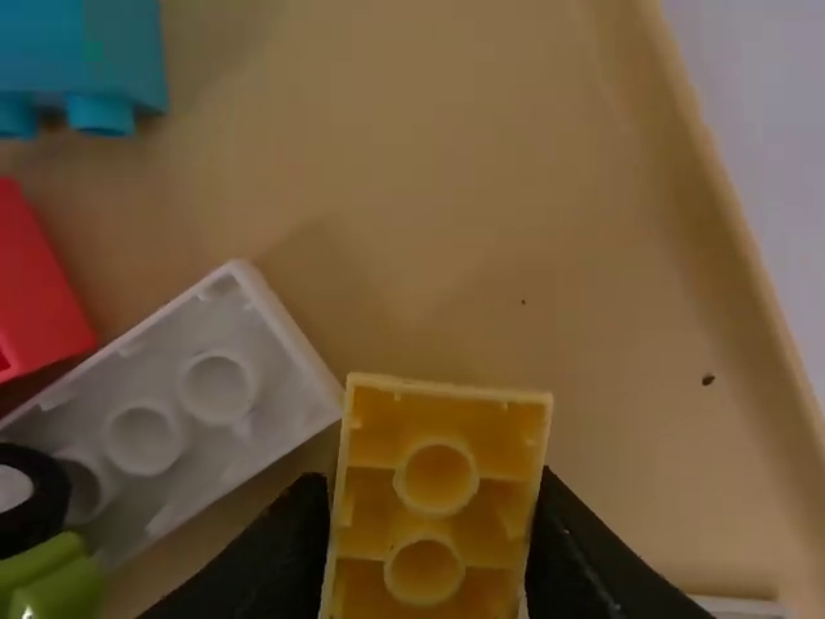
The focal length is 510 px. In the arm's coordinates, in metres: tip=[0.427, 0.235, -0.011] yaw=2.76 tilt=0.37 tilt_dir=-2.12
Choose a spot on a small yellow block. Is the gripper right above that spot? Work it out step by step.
Small yellow block: at (441, 418)
Spot straight below the gripper: (426, 497)
Error right in the image ≈ 0.002 m
Error up in the image ≈ 0.018 m
Image right, in the arm's axes = (cos(yaw), sin(yaw)) = (cos(2.76), sin(2.76)) = (-0.928, 0.372)
Image up, in the arm's axes = (-sin(yaw), cos(yaw)) = (-0.372, -0.928)
Move = error right * image right + error up * image up = 0.002 * (-0.928, 0.372) + 0.018 * (-0.372, -0.928) = (-0.009, -0.016) m
New position = tip + move = (0.427, 0.235) + (-0.009, -0.016) = (0.418, 0.219) m
Distance to move = sqrt((-0.009)^2 + (-0.016)^2) = 0.018 m
Lined up (within 0.02 m)? 0.018 < 0.02, so yes
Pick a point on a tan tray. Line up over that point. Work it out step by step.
Tan tray: at (516, 194)
Spot straight below the gripper: (426, 497)
Error right in the image ≈ 0.019 m
Error up in the image ≈ 0.056 m
Image right, in the arm's axes = (cos(yaw), sin(yaw)) = (cos(2.76), sin(2.76)) = (-0.928, 0.372)
Image up, in the arm's axes = (-sin(yaw), cos(yaw)) = (-0.372, -0.928)
Move = error right * image right + error up * image up = 0.019 * (-0.928, 0.372) + 0.056 * (-0.372, -0.928) = (-0.038, -0.045) m
New position = tip + move = (0.427, 0.235) + (-0.038, -0.045) = (0.389, 0.190) m
Distance to move = sqrt((-0.038)^2 + (-0.045)^2) = 0.059 m
Lined up to begin with (within 0.02 m)? 0.059 >= 0.02, so no
